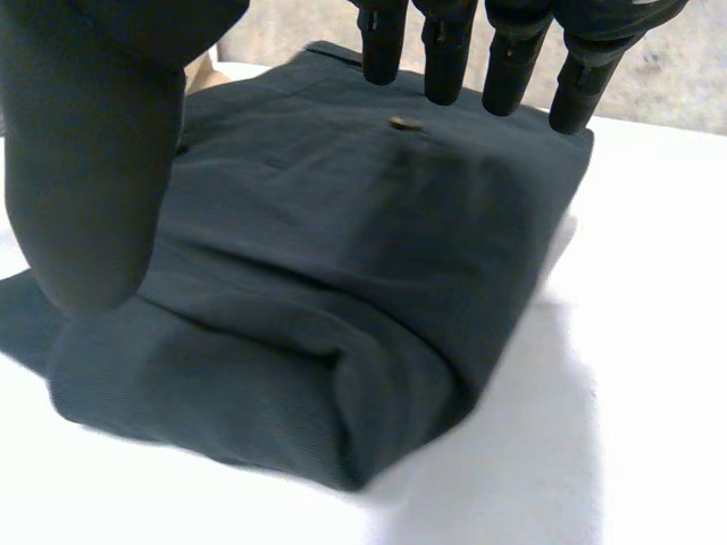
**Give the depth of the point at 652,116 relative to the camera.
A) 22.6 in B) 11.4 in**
A) 22.6 in

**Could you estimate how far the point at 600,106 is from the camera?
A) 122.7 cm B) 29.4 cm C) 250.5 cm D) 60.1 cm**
D) 60.1 cm

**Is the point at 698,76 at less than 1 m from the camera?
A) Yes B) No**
A) Yes

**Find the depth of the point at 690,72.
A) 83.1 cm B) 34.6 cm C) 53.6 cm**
C) 53.6 cm

